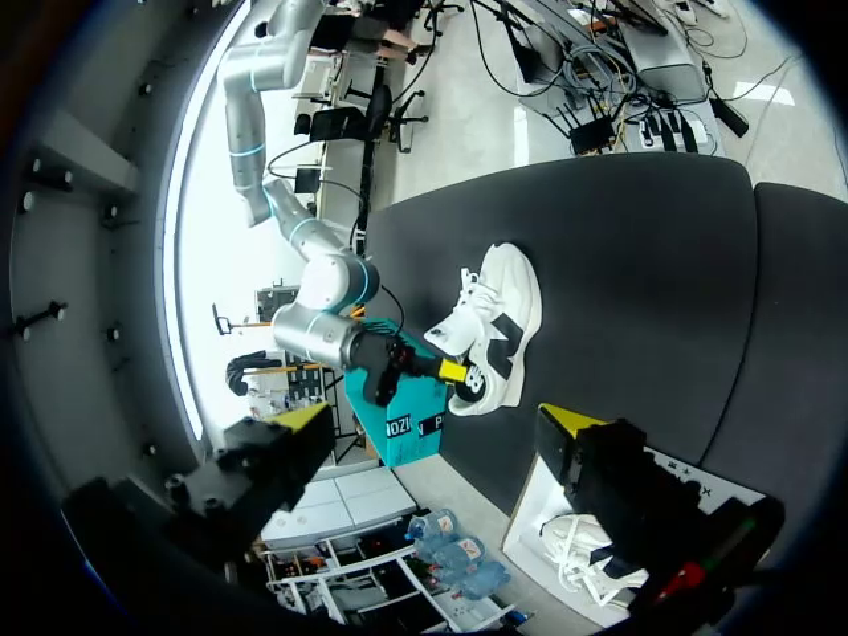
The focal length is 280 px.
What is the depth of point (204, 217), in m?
2.29
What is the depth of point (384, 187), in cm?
286.6
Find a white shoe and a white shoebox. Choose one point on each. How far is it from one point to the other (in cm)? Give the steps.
White shoe: at (496, 317), depth ≈ 41.5 cm
White shoebox: at (543, 502), depth ≈ 38.3 cm
Offset in the image plane ≈ 35.0 cm
Depth offset = 41.5 - 38.3 = 3.2 cm
Total distance = √(offset in the image plane² + depth offset²) = √(35.0² + 3.2²) = 35.1 cm
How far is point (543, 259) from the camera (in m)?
0.41
